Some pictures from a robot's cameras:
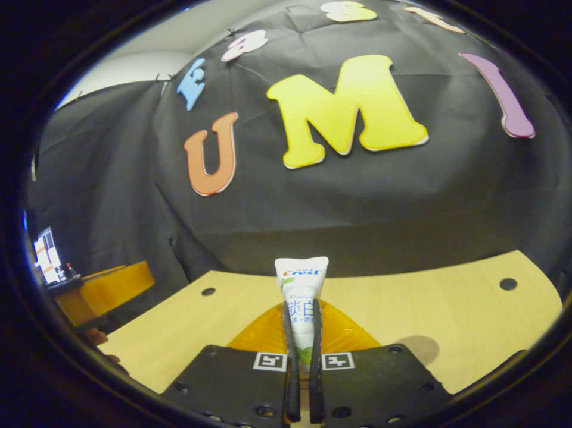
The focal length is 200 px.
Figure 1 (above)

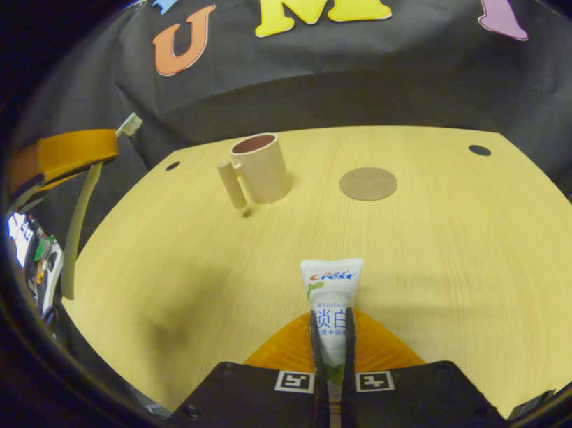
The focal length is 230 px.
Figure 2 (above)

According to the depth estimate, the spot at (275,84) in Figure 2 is 19 inches from the camera.
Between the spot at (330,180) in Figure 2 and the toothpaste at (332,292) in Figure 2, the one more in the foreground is the toothpaste at (332,292) in Figure 2.
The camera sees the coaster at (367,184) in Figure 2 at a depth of 13 inches.
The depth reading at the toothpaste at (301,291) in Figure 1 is 5 inches.
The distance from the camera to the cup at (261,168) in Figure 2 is 13 inches.
